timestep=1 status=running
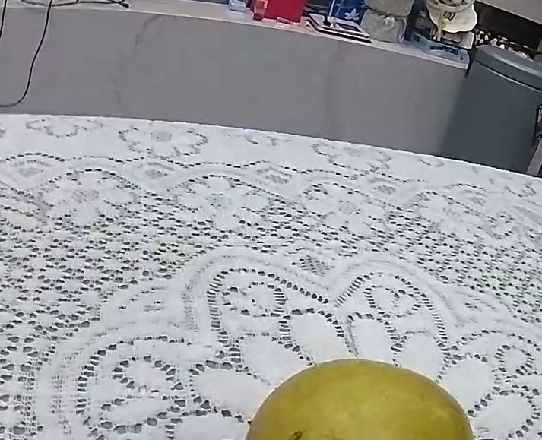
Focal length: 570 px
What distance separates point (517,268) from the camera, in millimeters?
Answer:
316
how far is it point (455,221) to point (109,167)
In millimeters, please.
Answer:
218
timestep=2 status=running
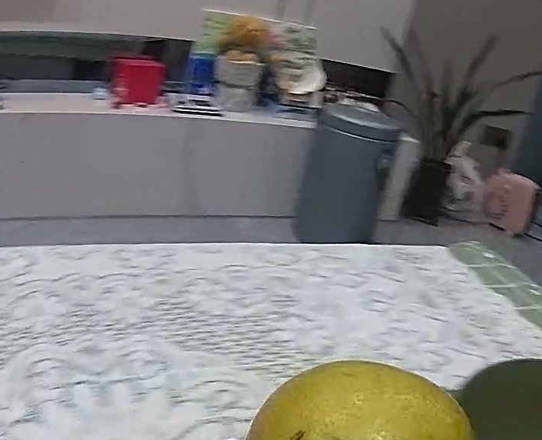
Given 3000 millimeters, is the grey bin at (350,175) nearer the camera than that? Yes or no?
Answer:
yes
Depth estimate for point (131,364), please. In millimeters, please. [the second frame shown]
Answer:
387
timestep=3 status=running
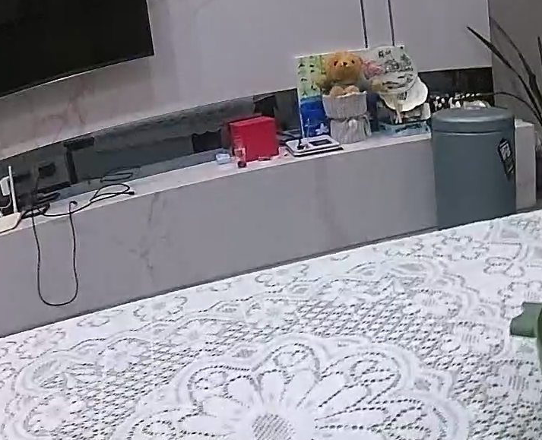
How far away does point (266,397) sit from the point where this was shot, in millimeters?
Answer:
405
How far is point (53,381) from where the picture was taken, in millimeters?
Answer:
488
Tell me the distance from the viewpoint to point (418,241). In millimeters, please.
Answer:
642
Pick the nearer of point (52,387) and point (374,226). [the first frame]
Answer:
point (52,387)
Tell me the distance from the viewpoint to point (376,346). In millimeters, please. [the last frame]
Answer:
448
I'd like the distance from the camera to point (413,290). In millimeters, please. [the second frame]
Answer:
574
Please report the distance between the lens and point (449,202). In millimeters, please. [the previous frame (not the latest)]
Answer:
2081
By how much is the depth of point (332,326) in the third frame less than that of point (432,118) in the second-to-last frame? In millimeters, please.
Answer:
1458
